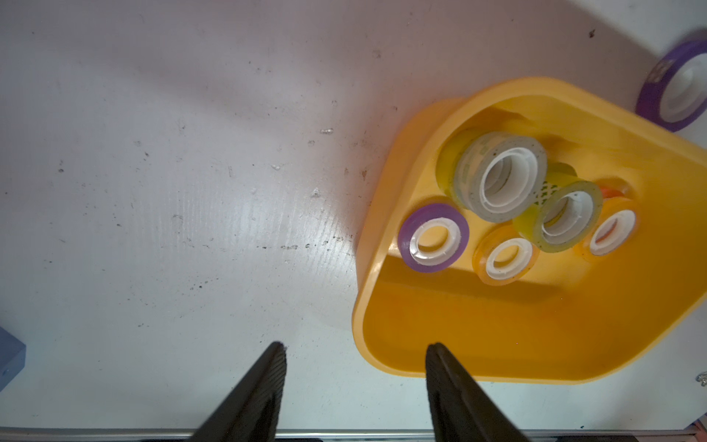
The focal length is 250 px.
If you stretched a string from the surface at (484, 309) straight to the surface at (589, 302), how long would it be? Round it.
Approximately 4 inches

In this picture, how far from the camera is the surface at (612, 44)? Round it.
Approximately 6 inches

I need the actual distance from the surface at (293, 203) to the surface at (216, 143), not the on-screen one. Round it.
Approximately 2 inches

Does the surface at (589, 302) or the surface at (216, 143) sit farther from the camera?
The surface at (589, 302)

